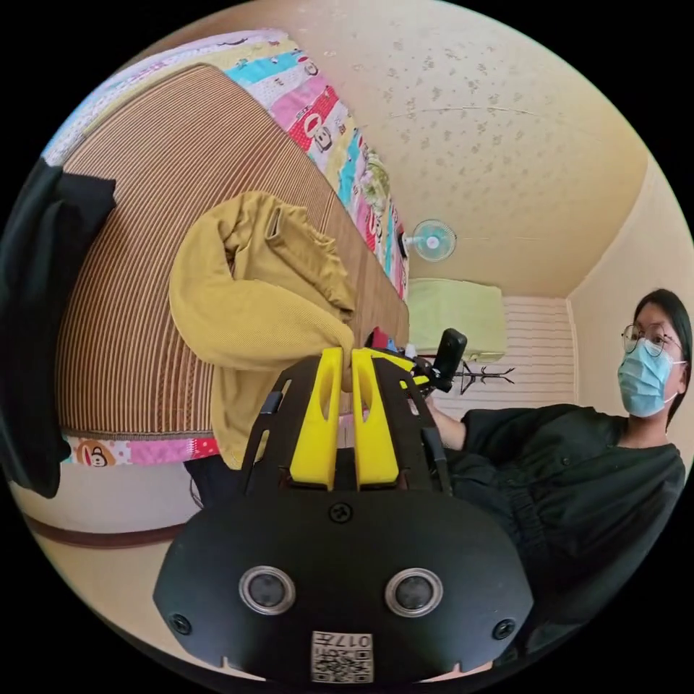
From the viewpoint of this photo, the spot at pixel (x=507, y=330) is 243 centimeters away.
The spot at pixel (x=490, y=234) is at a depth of 157 centimeters.
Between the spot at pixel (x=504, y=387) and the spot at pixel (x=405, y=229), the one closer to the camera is the spot at pixel (x=405, y=229).
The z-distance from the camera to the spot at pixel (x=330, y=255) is 69 centimeters.
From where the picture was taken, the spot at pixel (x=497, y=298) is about 229 centimeters away.
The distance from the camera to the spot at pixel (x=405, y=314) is 169 centimeters.
